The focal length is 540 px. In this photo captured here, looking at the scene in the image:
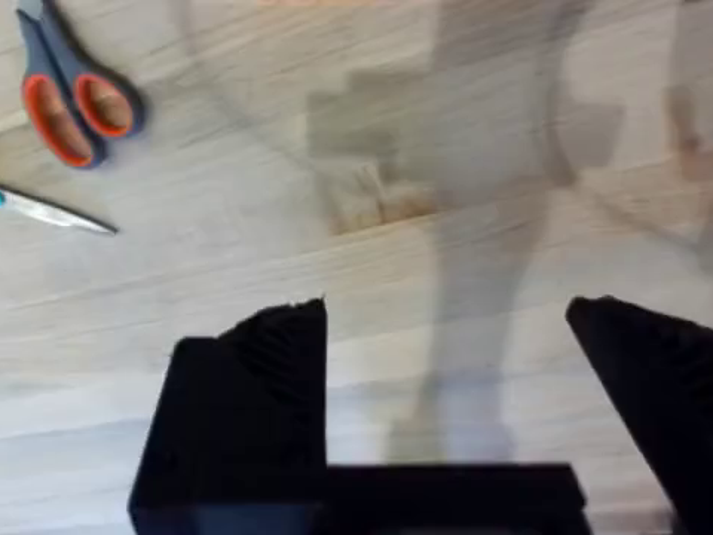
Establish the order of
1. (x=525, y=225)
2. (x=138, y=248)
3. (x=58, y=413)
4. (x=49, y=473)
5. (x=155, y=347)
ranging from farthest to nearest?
(x=49, y=473), (x=58, y=413), (x=155, y=347), (x=138, y=248), (x=525, y=225)

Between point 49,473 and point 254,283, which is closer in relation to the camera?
point 254,283

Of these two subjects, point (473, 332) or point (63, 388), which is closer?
point (473, 332)

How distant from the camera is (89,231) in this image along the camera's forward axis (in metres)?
0.411

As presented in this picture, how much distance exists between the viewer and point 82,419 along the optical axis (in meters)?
0.510

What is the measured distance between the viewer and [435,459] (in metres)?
0.494

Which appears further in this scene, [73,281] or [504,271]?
[73,281]

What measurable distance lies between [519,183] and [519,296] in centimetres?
8.8

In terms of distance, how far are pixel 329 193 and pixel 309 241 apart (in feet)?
0.133

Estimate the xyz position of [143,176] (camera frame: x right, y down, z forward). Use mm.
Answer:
(-156, -67, 387)

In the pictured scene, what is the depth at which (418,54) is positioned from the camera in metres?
0.337

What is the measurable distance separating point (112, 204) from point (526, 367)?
0.347 metres

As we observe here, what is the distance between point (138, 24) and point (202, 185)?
11.0cm

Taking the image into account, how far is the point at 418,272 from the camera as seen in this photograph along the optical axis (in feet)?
1.335

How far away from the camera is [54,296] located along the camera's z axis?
44.4cm

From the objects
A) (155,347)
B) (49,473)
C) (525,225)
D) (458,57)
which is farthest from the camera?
(49,473)

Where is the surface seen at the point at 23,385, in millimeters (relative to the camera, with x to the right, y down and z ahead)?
(-318, 113, 496)

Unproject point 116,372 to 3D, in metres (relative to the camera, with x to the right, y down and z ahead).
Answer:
(-0.218, 0.095, 0.479)

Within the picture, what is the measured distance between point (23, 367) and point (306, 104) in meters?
0.367

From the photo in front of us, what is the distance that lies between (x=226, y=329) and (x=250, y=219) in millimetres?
104

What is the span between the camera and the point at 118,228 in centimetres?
40.9

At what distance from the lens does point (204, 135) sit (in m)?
0.370

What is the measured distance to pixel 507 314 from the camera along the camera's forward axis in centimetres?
41.8
